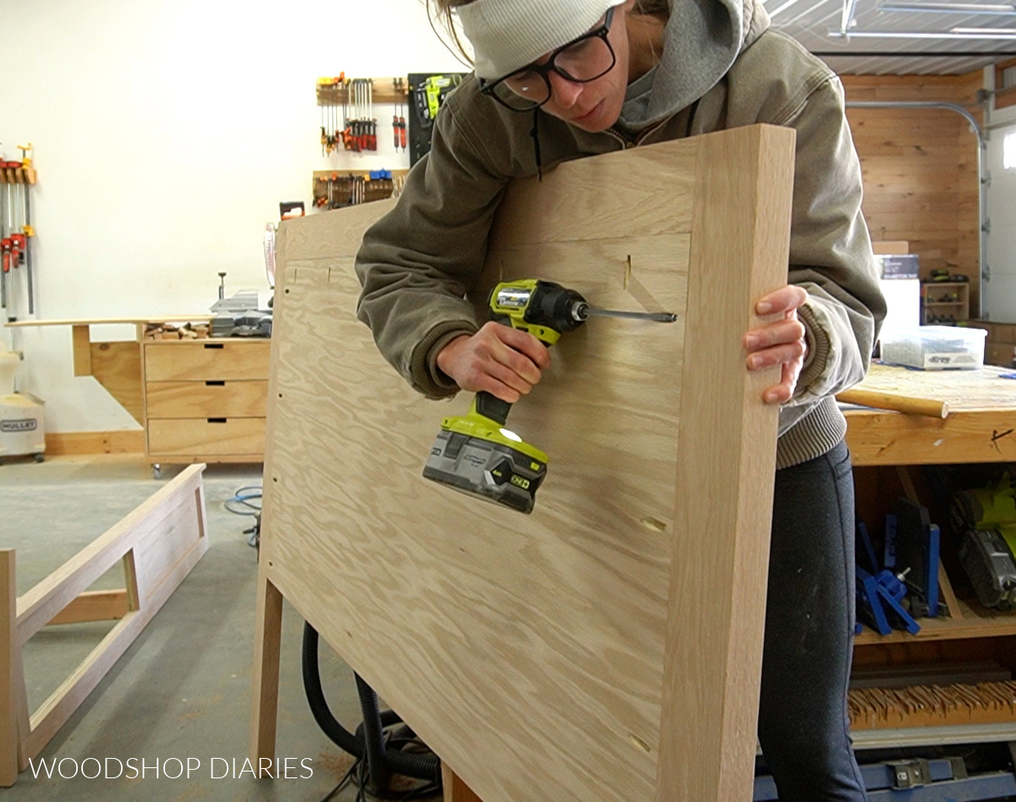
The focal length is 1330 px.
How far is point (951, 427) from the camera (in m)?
1.86
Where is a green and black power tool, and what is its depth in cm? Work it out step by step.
Position in the image: (487, 417)
Opposite edges: (471, 494), (562, 287)
Size in pixels = √((562 - 471)² + (494 - 287)²) = 226 px
Real size ≈ 22.7 cm
Depth = focal length × real size / size in pixels = 1330 × 22.7 / 226 = 133.6 cm
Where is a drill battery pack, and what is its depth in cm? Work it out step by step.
Position in the image: (486, 470)
Opposite edges: (431, 452), (538, 487)
Size in pixels = √((538 - 431)² + (487 - 452)²) = 113 px
Real size ≈ 11.2 cm
Depth = focal length × real size / size in pixels = 1330 × 11.2 / 113 = 131.8 cm
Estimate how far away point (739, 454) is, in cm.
122.1
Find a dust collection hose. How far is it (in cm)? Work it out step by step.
Position in the image: (367, 730)
Opposite edges: (301, 653), (430, 781)
Size in pixels = √((430 - 301)² + (781 - 653)²) = 182 px
Real size ≈ 27.6 cm
Depth = focal length × real size / size in pixels = 1330 × 27.6 / 182 = 201.7 cm
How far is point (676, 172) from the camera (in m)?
1.26
